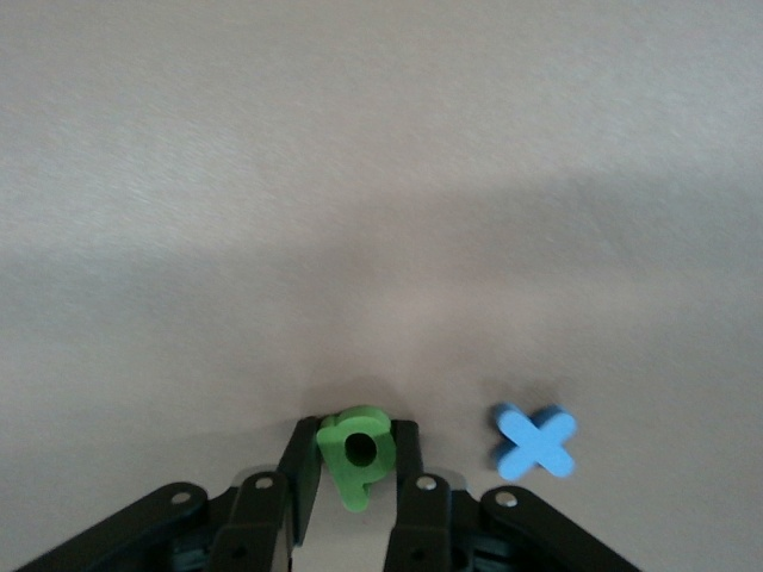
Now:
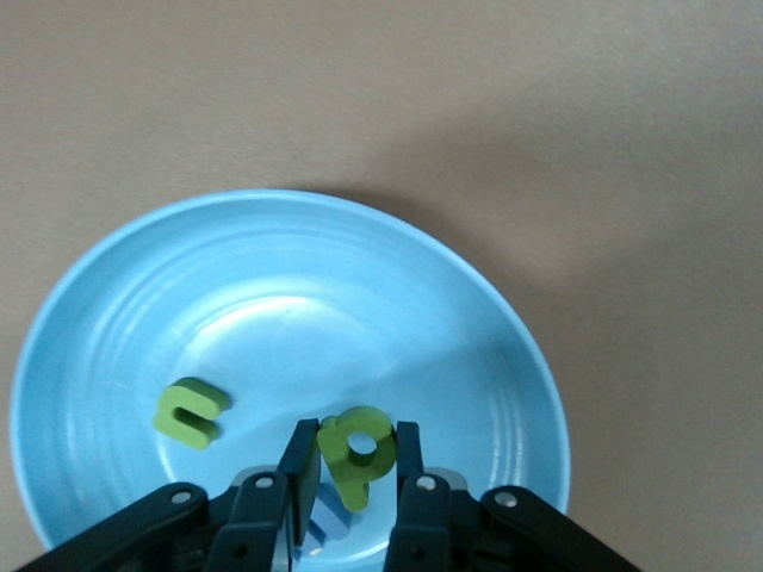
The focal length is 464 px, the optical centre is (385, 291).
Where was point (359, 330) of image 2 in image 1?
out of view
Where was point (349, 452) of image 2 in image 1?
moved
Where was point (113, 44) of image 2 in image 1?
out of view
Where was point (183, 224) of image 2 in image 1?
out of view
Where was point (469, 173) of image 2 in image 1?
out of view
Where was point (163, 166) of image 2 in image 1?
out of view
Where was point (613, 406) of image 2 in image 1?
out of view
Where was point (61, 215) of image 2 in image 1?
out of view
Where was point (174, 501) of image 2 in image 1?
on the gripper
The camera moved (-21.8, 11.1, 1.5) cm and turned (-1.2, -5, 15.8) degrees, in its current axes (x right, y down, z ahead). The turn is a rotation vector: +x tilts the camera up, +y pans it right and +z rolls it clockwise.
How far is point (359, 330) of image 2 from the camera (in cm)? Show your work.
Match in image 1: out of view, so can't triangulate
Estimated depth ≈ 17.3 cm
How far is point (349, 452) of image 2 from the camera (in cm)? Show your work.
Match in image 1: it moved, so can't triangulate
Estimated depth ≈ 15.3 cm
